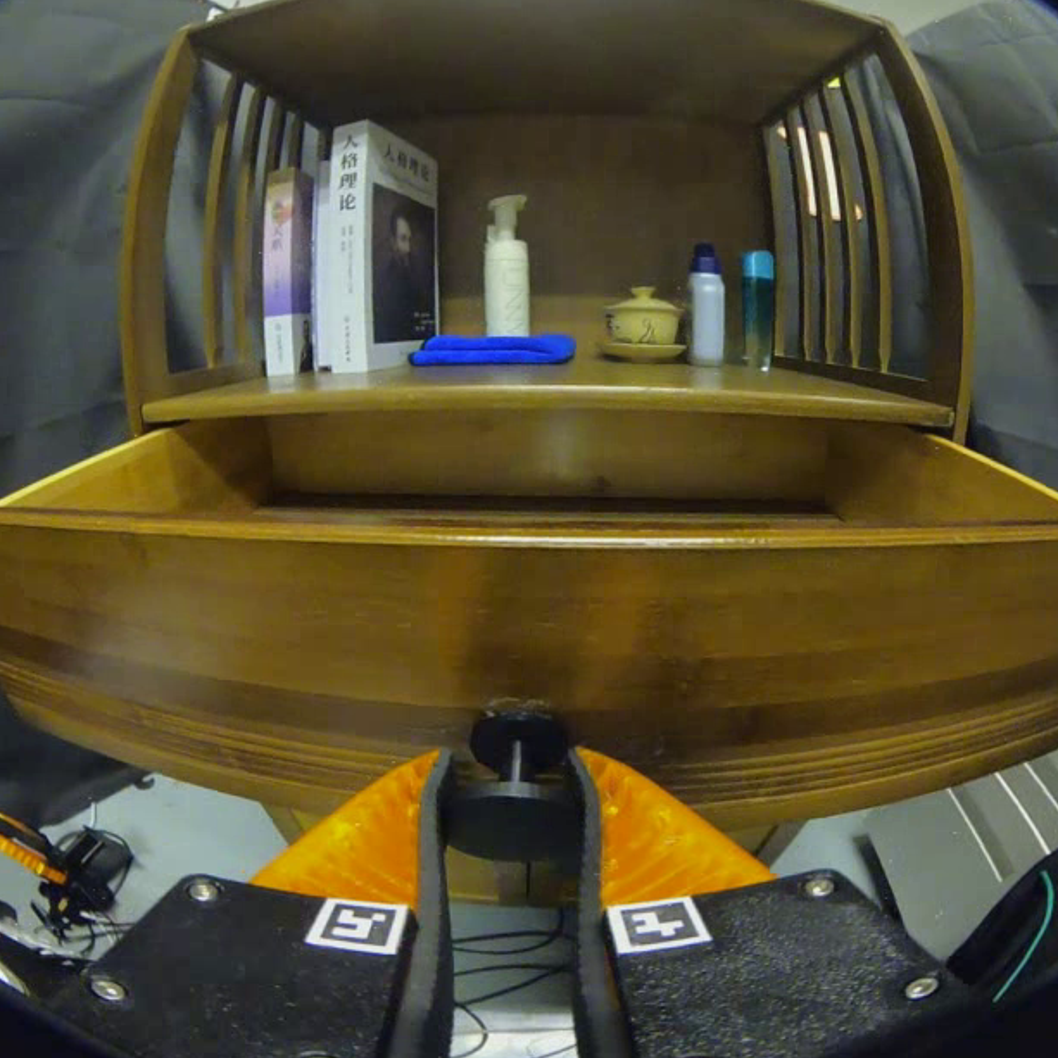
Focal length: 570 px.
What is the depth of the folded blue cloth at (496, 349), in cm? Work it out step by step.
Real size ≈ 14.3 cm
Endpoints: (414, 351), (575, 349)
Size in pixels = √((575 - 414)² + (351 - 349)²) = 161 px
Depth = focal length · real size / size in pixels = 570 · 14.3 / 161 = 50.6 cm
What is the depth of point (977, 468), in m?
0.222
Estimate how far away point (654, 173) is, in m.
0.517
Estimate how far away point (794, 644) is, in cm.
13.5
